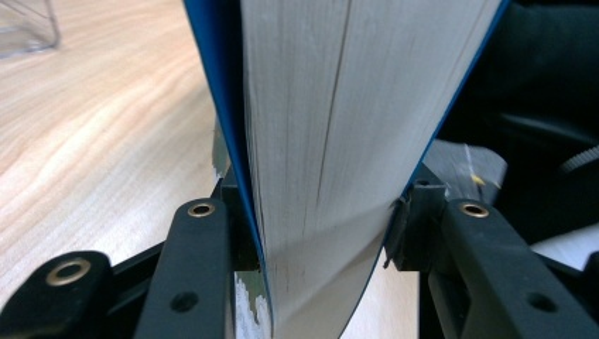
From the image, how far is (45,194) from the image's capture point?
172 mm

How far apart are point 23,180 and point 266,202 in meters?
0.185

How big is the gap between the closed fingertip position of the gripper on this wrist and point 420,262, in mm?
42

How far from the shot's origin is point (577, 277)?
62 millimetres

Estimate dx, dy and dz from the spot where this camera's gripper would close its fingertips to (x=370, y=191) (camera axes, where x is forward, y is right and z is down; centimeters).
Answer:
(-3.8, 0.7, 0.3)

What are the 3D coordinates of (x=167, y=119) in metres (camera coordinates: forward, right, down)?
(0.241, -0.104, -0.040)

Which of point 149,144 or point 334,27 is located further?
point 149,144

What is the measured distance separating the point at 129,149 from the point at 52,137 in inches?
1.89

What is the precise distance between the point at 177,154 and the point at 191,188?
0.034 meters

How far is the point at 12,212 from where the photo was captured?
160 millimetres

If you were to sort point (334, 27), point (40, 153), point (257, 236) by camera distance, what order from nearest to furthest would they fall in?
point (334, 27)
point (257, 236)
point (40, 153)

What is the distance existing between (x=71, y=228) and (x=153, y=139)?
0.082 metres

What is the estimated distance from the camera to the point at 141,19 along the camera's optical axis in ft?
1.176

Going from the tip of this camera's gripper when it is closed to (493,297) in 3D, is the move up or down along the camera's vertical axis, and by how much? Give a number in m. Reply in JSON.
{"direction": "down", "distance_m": 0.020}

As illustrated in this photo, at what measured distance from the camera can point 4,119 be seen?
0.669ft

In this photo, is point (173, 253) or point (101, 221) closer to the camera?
point (173, 253)

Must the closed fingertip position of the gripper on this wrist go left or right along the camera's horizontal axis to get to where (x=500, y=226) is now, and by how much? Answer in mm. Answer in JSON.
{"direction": "right", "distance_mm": 35}

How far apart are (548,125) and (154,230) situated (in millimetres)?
329

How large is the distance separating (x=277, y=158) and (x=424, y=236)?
0.049 meters

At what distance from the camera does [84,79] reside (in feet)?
0.828

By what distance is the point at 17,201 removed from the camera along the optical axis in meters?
0.165

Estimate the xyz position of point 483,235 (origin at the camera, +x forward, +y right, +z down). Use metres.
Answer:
(0.065, 0.040, 0.014)

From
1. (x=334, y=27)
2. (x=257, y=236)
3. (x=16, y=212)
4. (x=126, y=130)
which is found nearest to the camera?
(x=334, y=27)

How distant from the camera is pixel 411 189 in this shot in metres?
0.081

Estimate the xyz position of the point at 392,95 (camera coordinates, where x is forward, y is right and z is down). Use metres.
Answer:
(0.058, 0.018, -0.014)

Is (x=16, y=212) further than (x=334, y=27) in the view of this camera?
Yes

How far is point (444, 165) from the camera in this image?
1406mm
